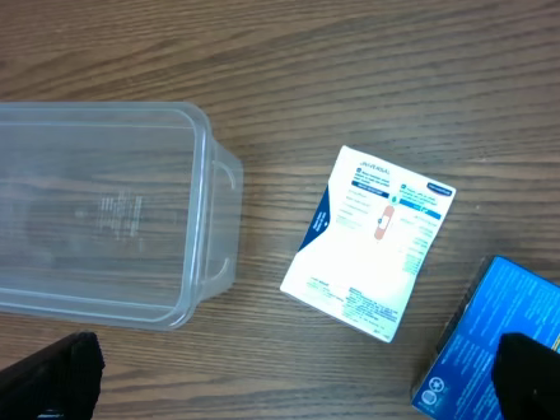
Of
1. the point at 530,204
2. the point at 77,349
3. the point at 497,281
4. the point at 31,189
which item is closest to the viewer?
the point at 77,349

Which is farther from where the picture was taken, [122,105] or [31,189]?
[31,189]

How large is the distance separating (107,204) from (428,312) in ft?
0.909

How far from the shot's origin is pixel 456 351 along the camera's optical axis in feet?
0.842

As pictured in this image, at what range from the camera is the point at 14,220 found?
15.25 inches

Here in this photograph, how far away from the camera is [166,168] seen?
353 mm

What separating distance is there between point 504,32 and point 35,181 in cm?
41.6

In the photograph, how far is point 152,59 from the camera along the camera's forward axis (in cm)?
36.9

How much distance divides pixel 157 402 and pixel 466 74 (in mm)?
350

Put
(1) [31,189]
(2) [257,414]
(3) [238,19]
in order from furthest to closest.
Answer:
1. (1) [31,189]
2. (3) [238,19]
3. (2) [257,414]

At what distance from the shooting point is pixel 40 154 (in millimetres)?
387

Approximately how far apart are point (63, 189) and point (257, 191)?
0.606 ft

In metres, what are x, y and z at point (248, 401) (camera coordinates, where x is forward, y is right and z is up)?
(0.316, -0.023, -0.145)

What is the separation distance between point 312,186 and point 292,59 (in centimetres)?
10.7

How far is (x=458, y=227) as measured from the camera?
290mm

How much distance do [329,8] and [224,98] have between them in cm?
11.3

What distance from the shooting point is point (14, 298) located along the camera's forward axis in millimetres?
259

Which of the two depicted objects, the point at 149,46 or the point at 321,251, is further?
the point at 149,46

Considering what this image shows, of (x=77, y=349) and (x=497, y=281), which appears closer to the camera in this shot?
(x=77, y=349)

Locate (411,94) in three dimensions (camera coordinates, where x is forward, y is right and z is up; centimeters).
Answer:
(30.8, 10.0, 8.7)

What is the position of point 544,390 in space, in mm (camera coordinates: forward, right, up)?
(74, 49, -33)

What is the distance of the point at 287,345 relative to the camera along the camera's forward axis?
0.313m

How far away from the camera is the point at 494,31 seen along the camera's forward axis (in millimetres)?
297
